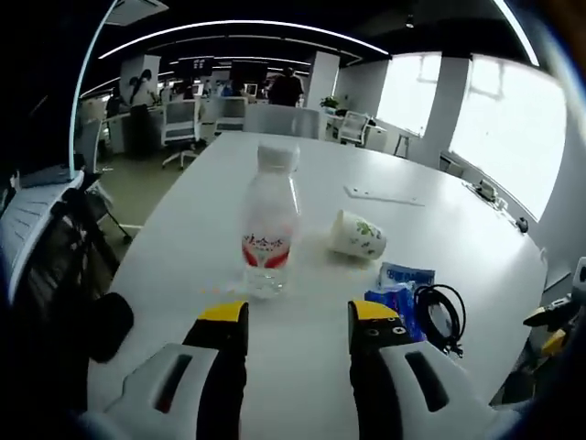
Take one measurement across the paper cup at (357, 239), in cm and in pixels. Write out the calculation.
True size ≈ 5.7 cm
Opposite edges: (353, 256), (363, 218)
Apparent size = √((363 − 353)² + (256 − 218)²) = 39 px
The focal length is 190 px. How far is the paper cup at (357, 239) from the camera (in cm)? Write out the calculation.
Distance from the camera = focal length × true size / apparent size = 190 × 5.7 / 39 = 27.8 cm
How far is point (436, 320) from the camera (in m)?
0.20
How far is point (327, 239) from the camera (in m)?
0.32
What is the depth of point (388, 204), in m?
0.48
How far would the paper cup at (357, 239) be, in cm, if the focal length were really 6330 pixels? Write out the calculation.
Distance from the camera = focal length × true size / apparent size = 6330 × 5.7 / 39 = 925.2 cm
